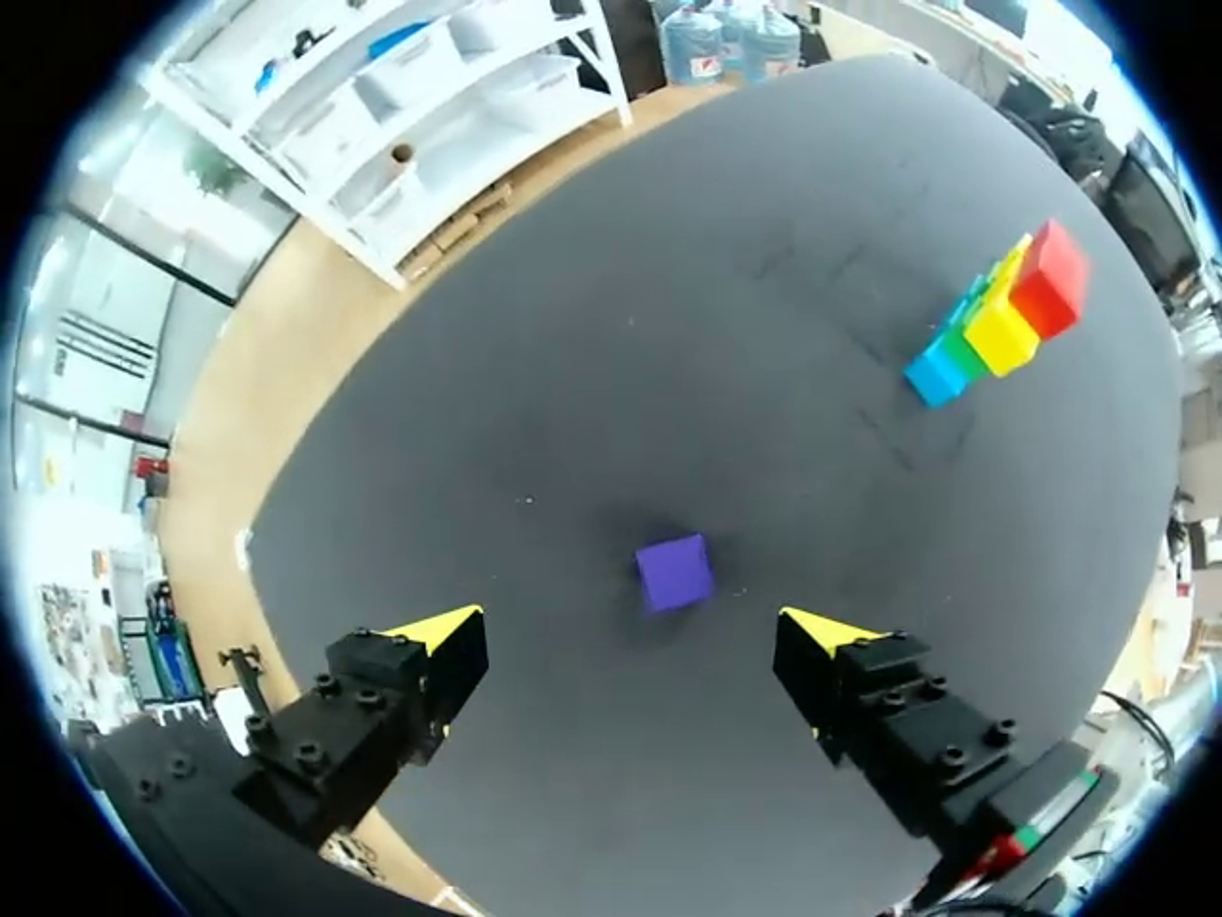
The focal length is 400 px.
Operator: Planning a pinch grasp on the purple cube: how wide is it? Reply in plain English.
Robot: About 3.2 centimeters.
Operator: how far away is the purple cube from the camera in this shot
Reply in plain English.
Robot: That's 17.8 centimeters.
